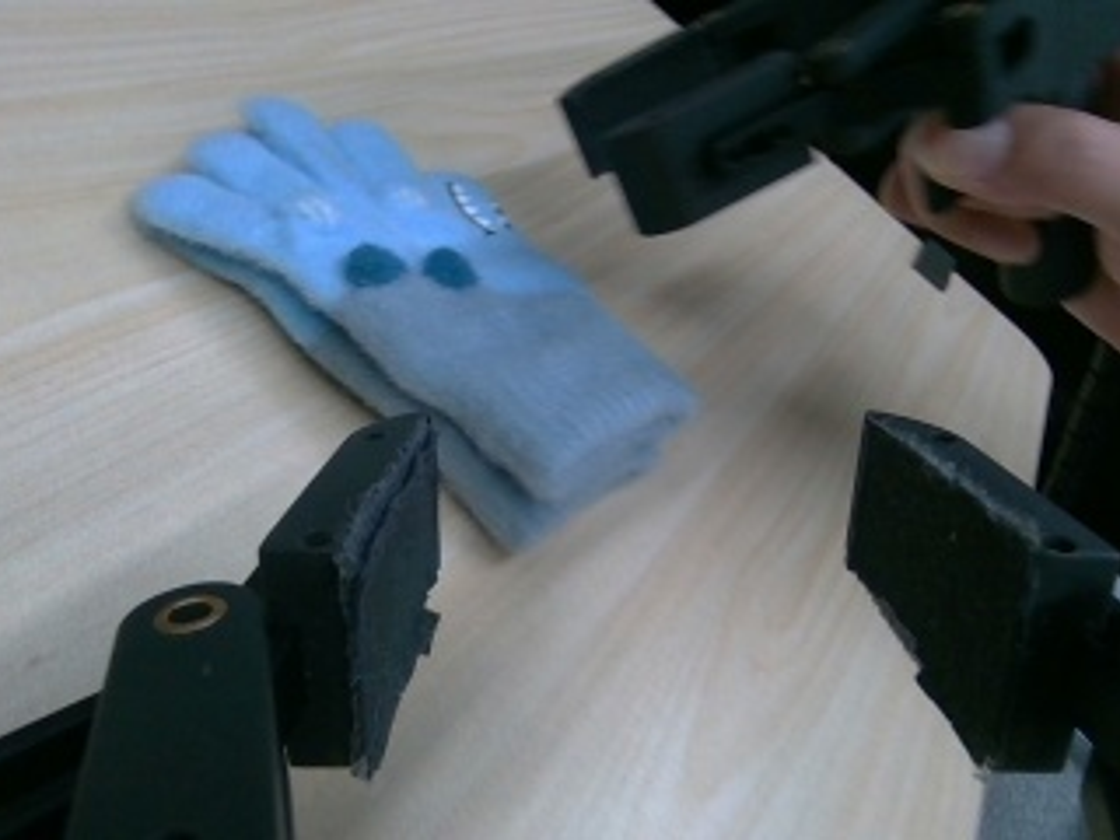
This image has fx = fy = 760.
Compute the real length of the blue glove. (Unit: meters)
0.128
